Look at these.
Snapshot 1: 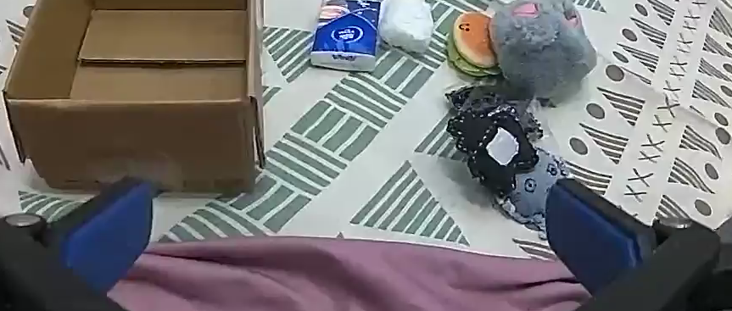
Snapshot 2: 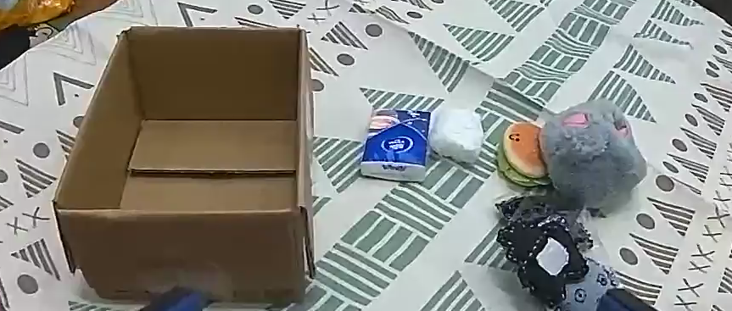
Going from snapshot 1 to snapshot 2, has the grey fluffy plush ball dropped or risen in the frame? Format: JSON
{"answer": "dropped"}
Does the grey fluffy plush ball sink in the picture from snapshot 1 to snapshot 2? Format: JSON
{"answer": "yes"}
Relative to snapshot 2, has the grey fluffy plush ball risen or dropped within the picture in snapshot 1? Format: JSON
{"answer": "risen"}
